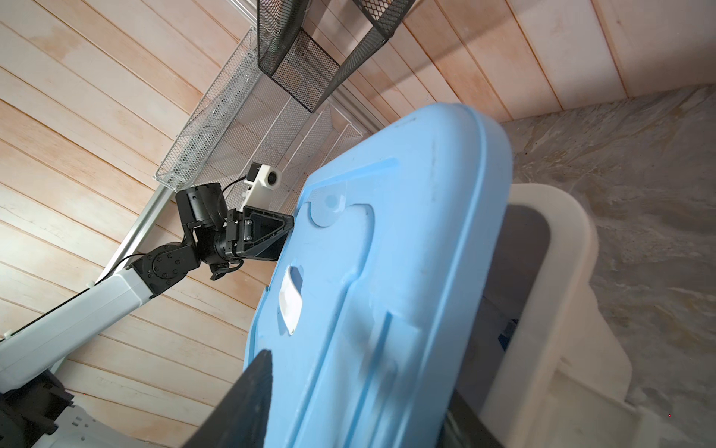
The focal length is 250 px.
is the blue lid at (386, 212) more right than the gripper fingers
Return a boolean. true
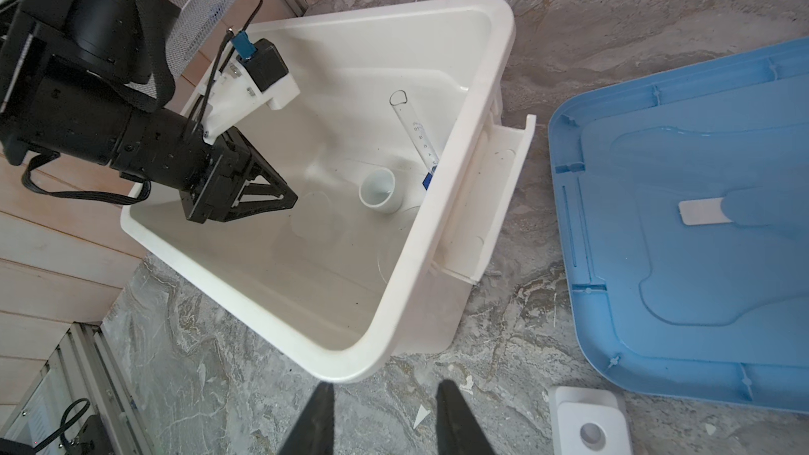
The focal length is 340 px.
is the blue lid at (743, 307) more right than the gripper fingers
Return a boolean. true
